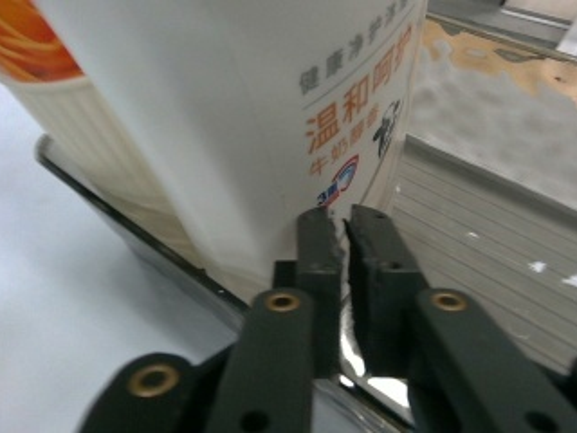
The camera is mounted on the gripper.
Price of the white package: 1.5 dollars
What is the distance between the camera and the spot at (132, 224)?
Approximately 5 in.
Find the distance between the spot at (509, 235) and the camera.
Roughly 7 in from the viewpoint.
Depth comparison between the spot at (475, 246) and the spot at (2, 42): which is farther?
The spot at (475, 246) sits farther back.
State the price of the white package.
1.5 dollars
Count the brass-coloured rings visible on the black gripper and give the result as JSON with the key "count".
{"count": 3}
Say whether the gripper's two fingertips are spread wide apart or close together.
The fingertips are close together, with only a narrow gap between them.
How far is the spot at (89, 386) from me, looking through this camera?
7 in, roughly.
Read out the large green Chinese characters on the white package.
They're orange, not green: 温和呵护
